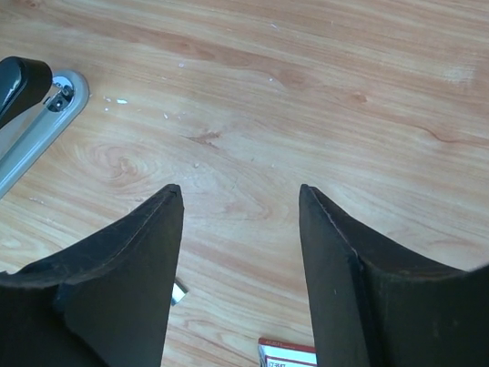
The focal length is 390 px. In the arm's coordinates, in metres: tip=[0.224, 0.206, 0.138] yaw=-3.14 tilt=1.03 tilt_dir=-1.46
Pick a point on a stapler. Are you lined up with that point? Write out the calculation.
Stapler: at (27, 103)
Going straight down, the gripper lands at: (272, 201)
Error right in the picture ~ -0.160 m
Error up in the picture ~ 0.065 m
Picture right, in the arm's axes = (cos(yaw), sin(yaw)) = (cos(-3.14), sin(-3.14)) = (-1.000, -0.002)
Picture up, in the arm's axes = (-sin(yaw), cos(yaw)) = (0.002, -1.000)
Move = error right * picture right + error up * picture up = -0.160 * (-1.000, -0.002) + 0.065 * (0.002, -1.000) = (0.160, -0.065) m
Goal = tip + move = (0.224, 0.206) + (0.160, -0.065) = (0.384, 0.141) m
Length of the move = sqrt(0.160**2 + (-0.065)**2) = 0.173 m
Lined up (within 0.02 m)? 0.173 >= 0.02, so no
